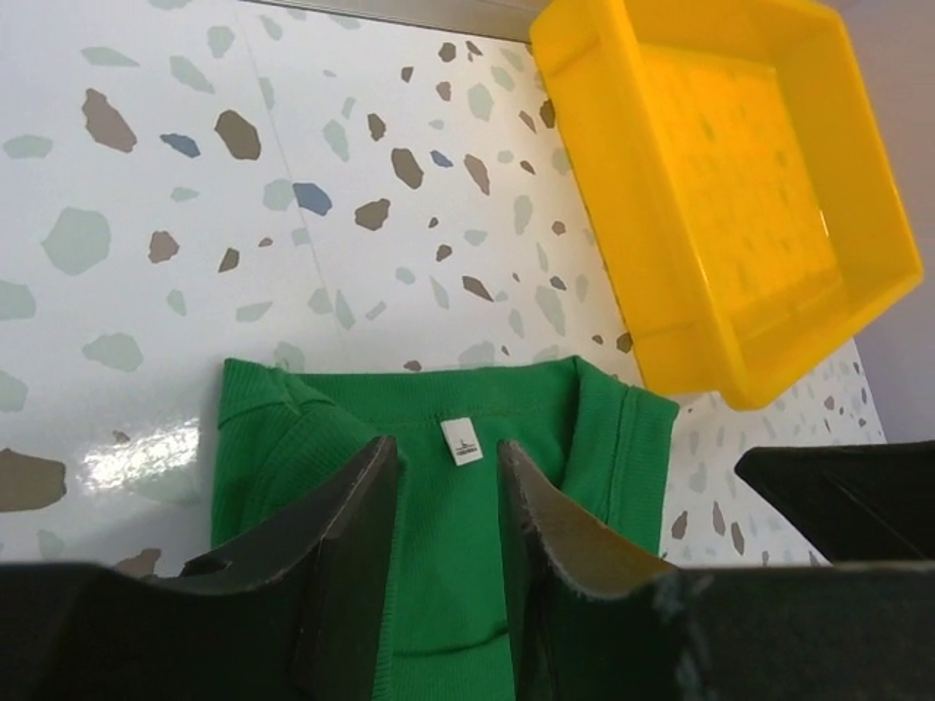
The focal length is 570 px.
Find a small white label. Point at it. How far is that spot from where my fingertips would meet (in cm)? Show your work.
Where the fingertips would meet: pixel (445, 449), depth ~ 14.8 cm
Small white label: pixel (459, 430), depth ~ 22.6 cm
Forward = object depth - fingertip depth = 22.6 - 14.8 = 7.8 cm
Right of the fingertips ~ 0.1 cm
Down from the fingertips ~ 0.5 cm
Distance = sqrt(forward**2 + right**2 + down**2) = sqrt(7.8**2 + 0.1**2 + 0.5**2) = 7.8 cm
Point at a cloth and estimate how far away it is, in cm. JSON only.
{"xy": [595, 431], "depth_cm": 24.9}
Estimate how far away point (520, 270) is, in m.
0.278
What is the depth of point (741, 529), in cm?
35.4
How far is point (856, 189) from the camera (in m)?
0.509
